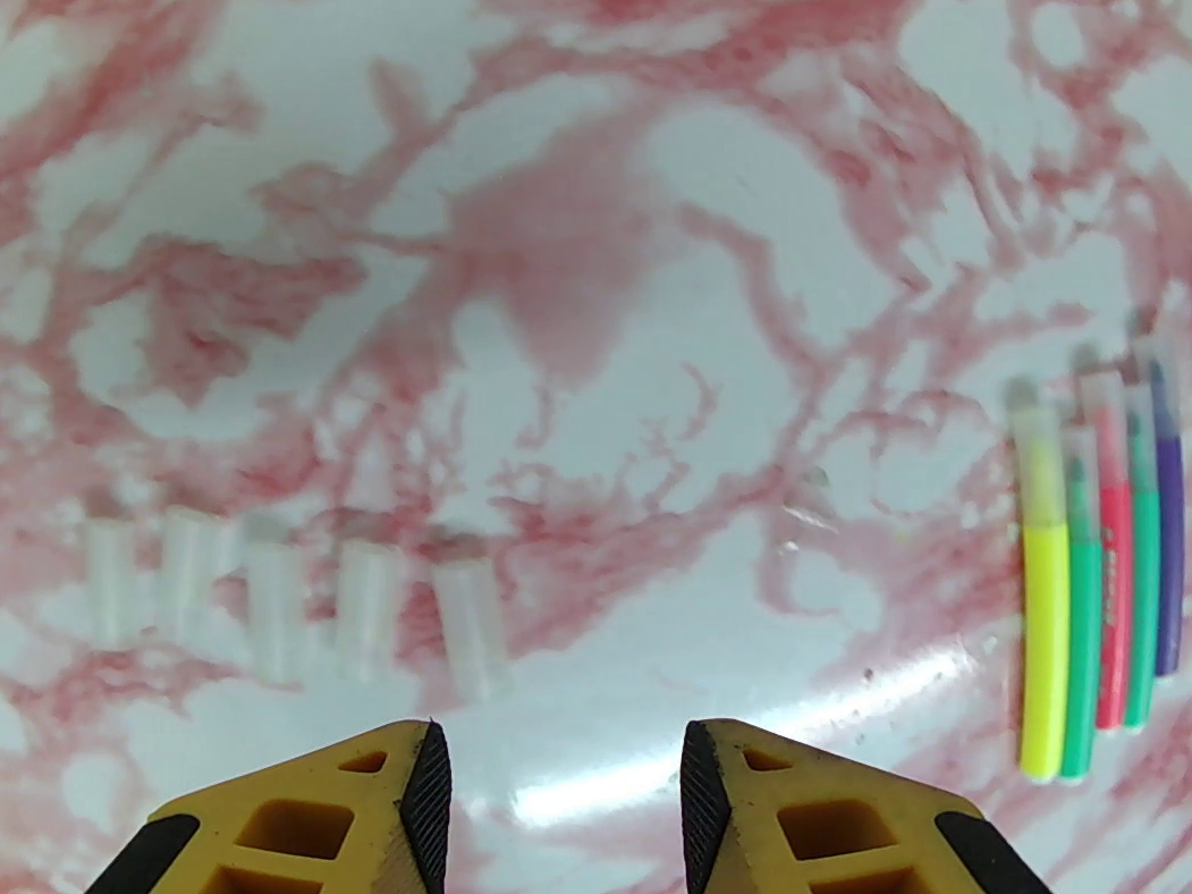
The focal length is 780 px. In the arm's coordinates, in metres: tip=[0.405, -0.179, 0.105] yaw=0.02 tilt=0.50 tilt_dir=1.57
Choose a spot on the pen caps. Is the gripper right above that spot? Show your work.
Pen caps: pixel (287, 608)
Where the gripper would land: (516, 563)
Gap right in the image ~ -0.062 m
Gap up in the image ~ -0.014 m
Image right, in the arm's axes = (cos(yaw), sin(yaw)) = (cos(0.02), sin(0.02)) = (1.000, 0.020)
Image up, in the arm's axes = (-sin(yaw), cos(yaw)) = (-0.020, 1.000)
Move = gap right * image right + gap up * image up = -0.062 * (1.000, 0.020) + (-0.014) * (-0.020, 1.000) = (-0.062, -0.015) m
Goal = tip + move = (0.405, -0.179) + (-0.062, -0.015) = (0.343, -0.194) m
Distance to move = sqrt((-0.062)**2 + (-0.015)**2) = 0.064 m
Lined up (within 0.02 m)? 0.064 >= 0.02, so no
